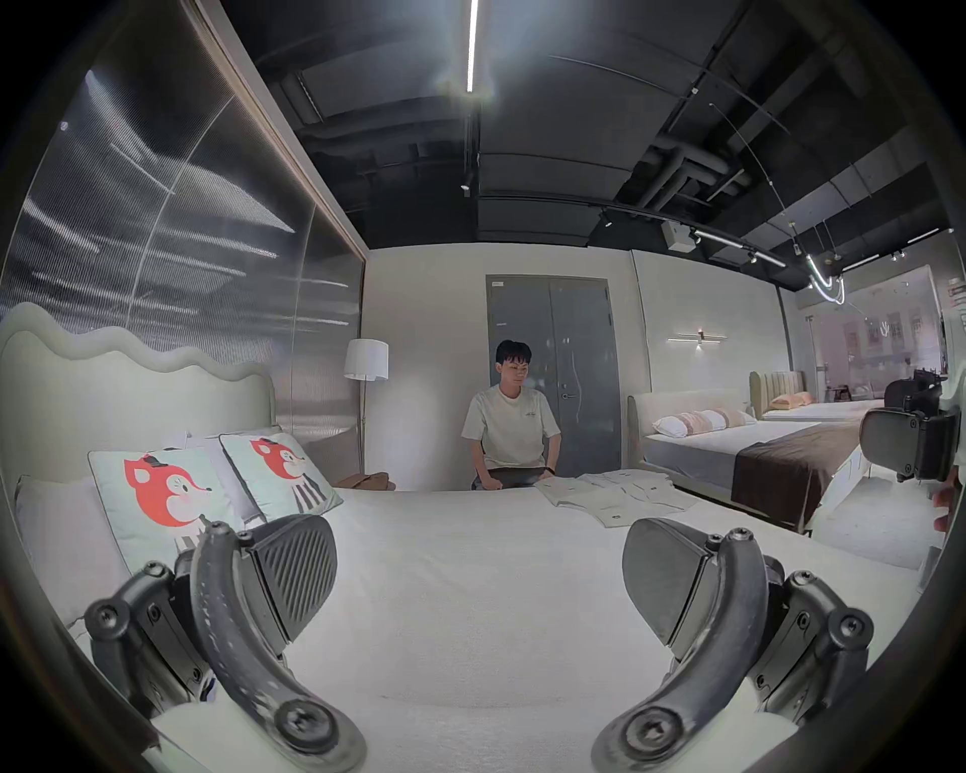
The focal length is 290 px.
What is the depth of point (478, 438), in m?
1.624
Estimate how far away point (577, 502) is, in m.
1.004
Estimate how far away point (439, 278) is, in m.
2.935
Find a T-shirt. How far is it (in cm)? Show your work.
Location: (511, 428)
Opposite edges: (509, 398), (512, 466)
Size in the image = √((512 - 509)² + (466 - 398)²) = 68 px
Actual size ≈ 39.7 cm
Depth = focal length · actual size / size in the image = 290 · 39.7 / 68 = 169.3 cm
